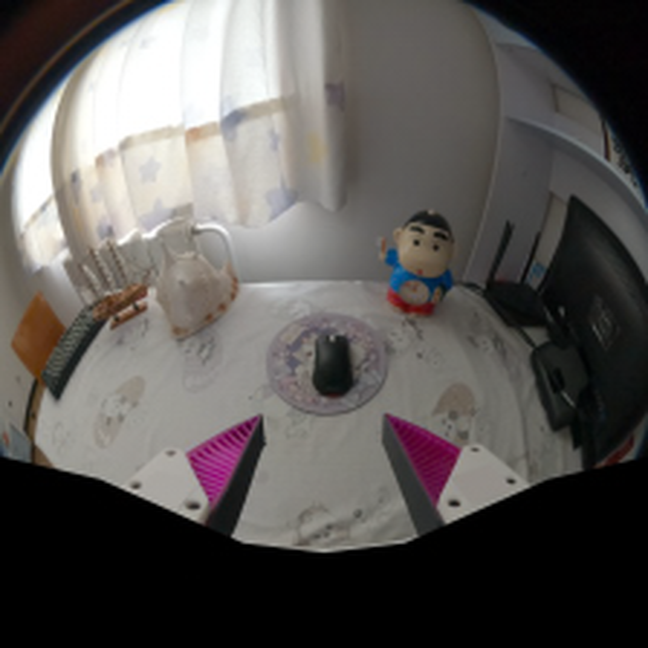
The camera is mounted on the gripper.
How distant is the round patterned plate seen at (290, 354) from the cartoon figurine seen at (420, 279) (metres)? Roughly is fine. Use a full sentence.
Answer: Between the cartoon figurine seen at (420, 279) and the round patterned plate seen at (290, 354), the distance is 0.29 m.
How wide does the round patterned plate measure (metres)? Roughly is fine. Use a full sentence.
Answer: The true width of the round patterned plate is 0.22 m.
What is the distance between the camera and the white cloth seen at (458, 371) (metres)? Roughly is fine. Use a full sentence.
Answer: The camera is separated from the white cloth seen at (458, 371) by 0.44 m.
